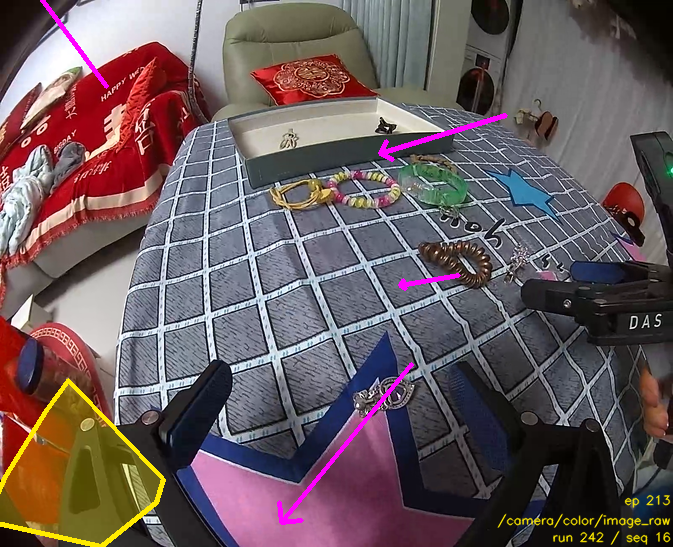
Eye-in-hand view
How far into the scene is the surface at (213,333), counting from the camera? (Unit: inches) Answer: 6.0
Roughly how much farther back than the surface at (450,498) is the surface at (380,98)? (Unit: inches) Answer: 12.1
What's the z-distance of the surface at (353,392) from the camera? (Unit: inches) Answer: 5.2
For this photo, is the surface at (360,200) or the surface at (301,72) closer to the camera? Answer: surface at (360,200)
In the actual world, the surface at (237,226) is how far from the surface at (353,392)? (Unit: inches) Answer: 6.6
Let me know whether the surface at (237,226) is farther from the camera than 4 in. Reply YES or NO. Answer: YES
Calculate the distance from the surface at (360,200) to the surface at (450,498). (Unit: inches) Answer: 9.1
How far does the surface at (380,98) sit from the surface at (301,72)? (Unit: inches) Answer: 26.2
